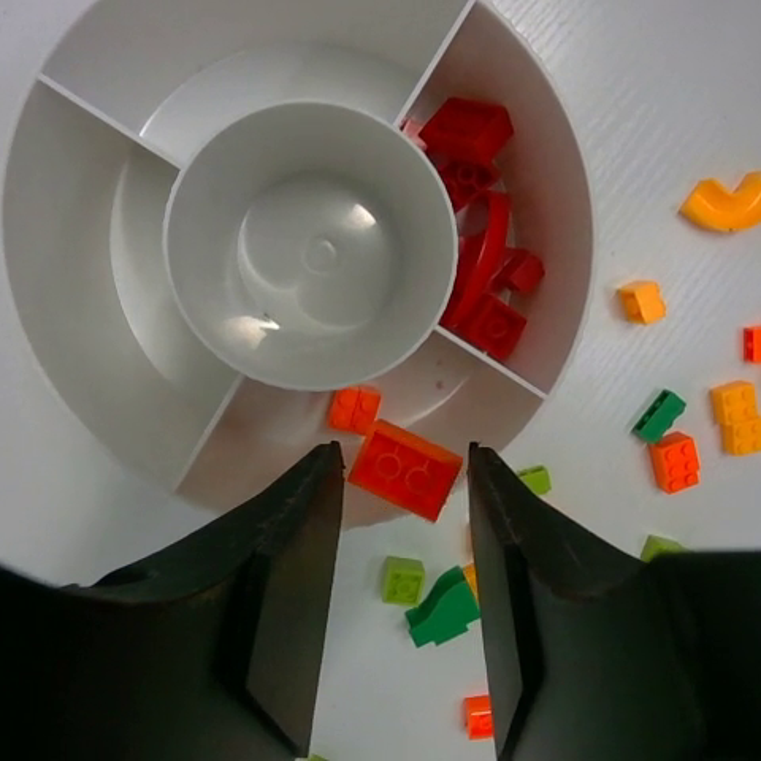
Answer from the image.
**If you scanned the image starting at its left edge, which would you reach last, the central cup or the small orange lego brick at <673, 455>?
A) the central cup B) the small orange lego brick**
B) the small orange lego brick

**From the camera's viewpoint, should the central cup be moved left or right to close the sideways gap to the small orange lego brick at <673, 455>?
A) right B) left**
A) right

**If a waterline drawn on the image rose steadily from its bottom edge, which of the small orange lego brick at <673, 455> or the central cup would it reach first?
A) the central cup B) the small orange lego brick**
B) the small orange lego brick

